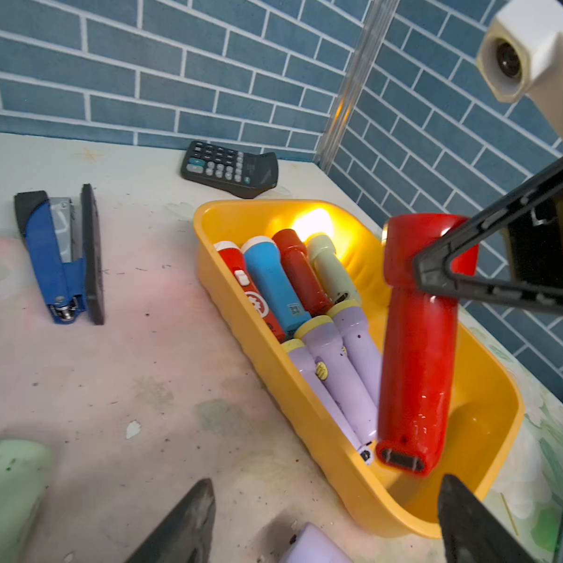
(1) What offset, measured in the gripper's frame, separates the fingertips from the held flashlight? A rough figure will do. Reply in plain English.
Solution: 4 centimeters to the right, 0 centimeters up and 6 centimeters forward from the fingertips.
